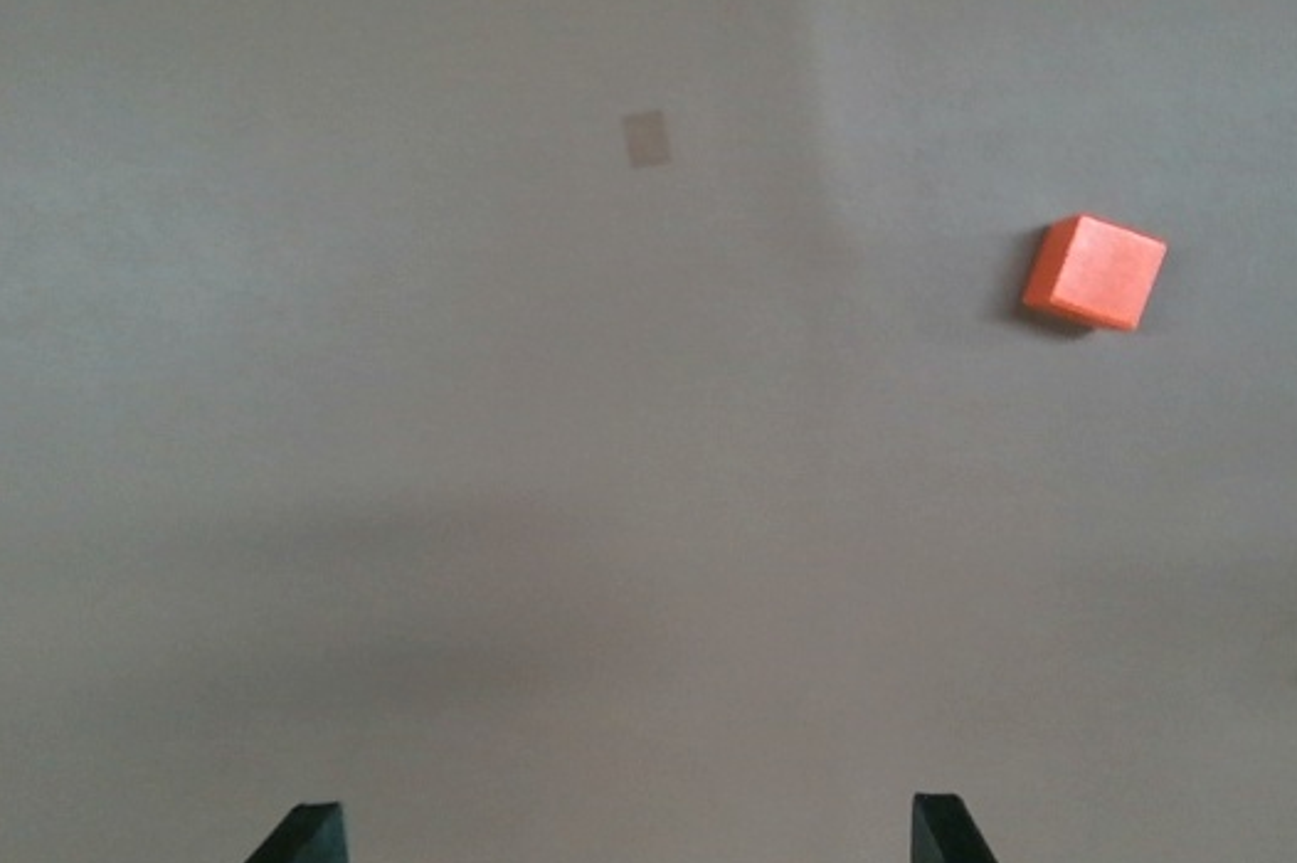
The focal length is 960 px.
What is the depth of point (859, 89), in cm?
53.7
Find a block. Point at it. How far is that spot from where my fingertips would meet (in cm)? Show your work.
Where the fingertips would meet: at (636, 816), depth ≈ 16.4 cm
Block: at (1096, 269), depth ≈ 50.4 cm
Forward = object depth − fingertip depth = 50.4 − 16.4 = 34.0 cm
Right of the fingertips ≈ 22.2 cm
Down from the fingertips ≈ -16.0 cm
Total distance = √(forward² + right² + down²) = √(34.0² + 22.2² + (-16.0)²) = 43.6 cm
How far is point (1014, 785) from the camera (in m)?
0.59
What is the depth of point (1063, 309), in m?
0.51
